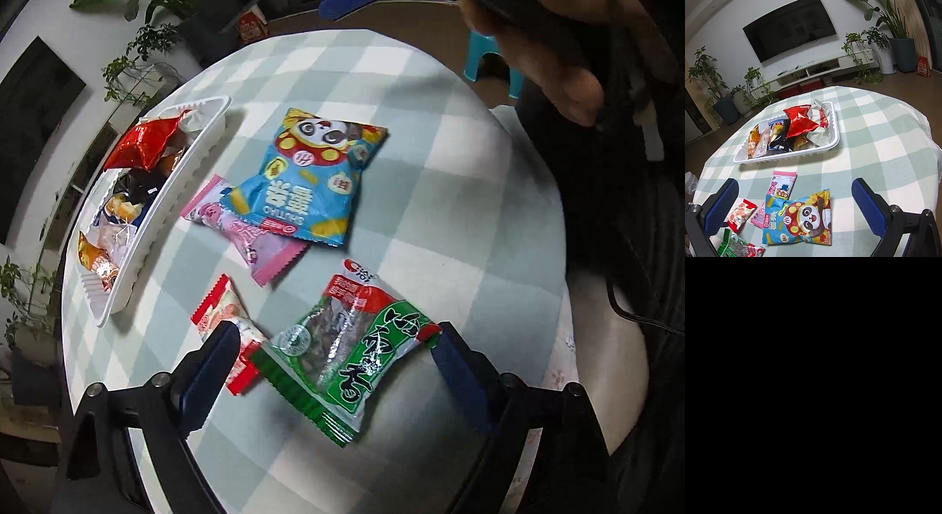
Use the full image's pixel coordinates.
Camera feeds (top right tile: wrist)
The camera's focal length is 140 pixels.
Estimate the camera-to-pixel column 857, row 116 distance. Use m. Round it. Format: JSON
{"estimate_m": 0.3}

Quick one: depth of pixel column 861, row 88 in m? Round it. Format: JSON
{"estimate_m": 1.7}

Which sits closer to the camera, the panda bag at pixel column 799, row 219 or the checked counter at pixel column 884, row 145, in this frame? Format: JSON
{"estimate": "panda bag"}

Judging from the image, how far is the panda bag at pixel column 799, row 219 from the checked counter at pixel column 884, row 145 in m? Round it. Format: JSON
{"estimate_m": 0.2}

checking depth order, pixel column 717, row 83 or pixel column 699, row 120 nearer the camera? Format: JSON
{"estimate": "pixel column 717, row 83"}

